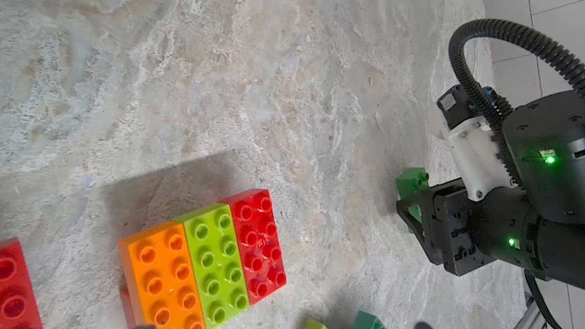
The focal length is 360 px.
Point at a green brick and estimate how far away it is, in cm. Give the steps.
Location: (208, 223)
Endpoints: (201, 208), (232, 317)
Span in pixels = √((232 - 201)² + (317 - 208)²) = 113 px
Real span ≈ 6.5 cm
Distance = focal length × real span / span in pixels = 360 × 6.5 / 113 = 20.7 cm
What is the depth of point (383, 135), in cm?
39.1
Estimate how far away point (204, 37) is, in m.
0.265
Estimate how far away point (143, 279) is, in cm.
18.9
